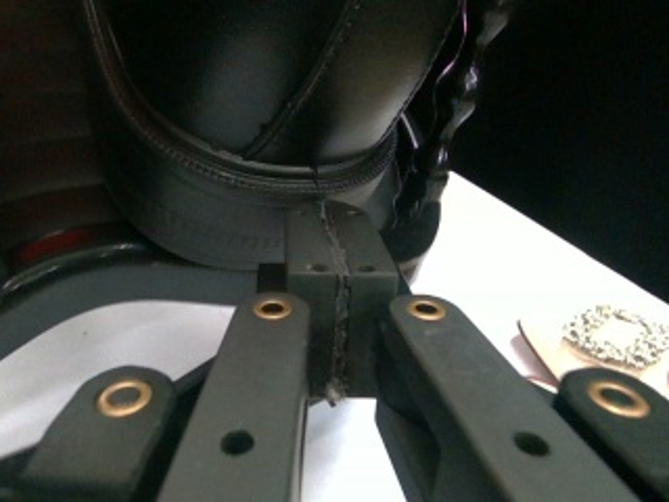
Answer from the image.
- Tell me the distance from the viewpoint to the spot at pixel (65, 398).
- Approx. 19.8 cm.
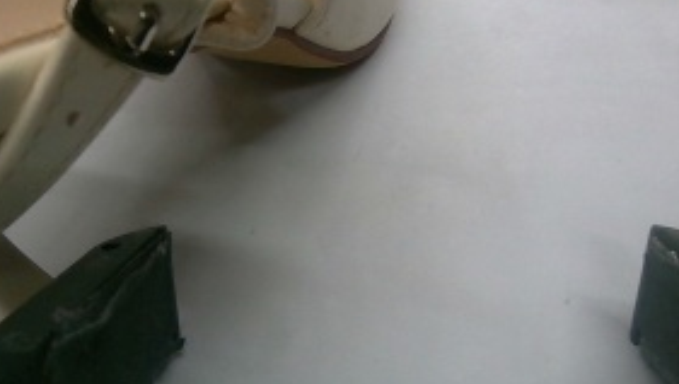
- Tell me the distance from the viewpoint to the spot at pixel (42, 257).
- Approx. 10.9 cm.
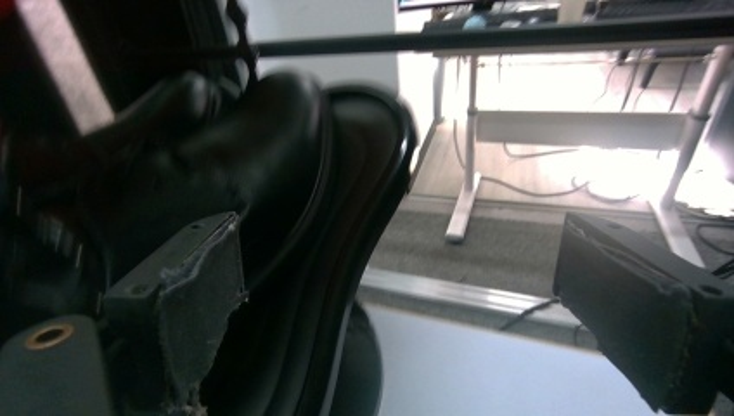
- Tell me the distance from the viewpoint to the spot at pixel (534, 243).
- Approx. 141.2 cm.
